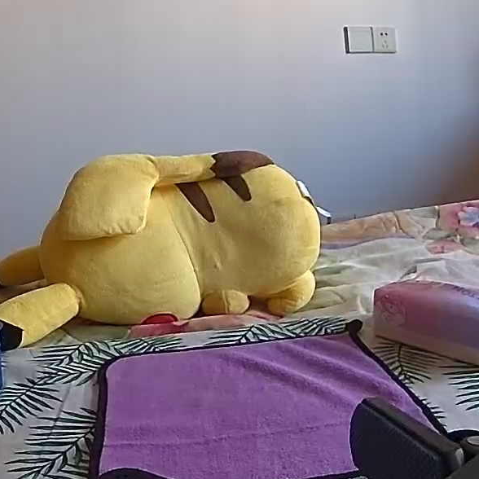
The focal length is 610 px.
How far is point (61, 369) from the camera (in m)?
0.624
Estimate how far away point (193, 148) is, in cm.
178.4
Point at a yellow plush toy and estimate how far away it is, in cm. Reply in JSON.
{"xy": [142, 237], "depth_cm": 76.9}
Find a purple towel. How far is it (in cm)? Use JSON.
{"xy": [215, 443], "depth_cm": 46.9}
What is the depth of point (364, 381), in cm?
53.5
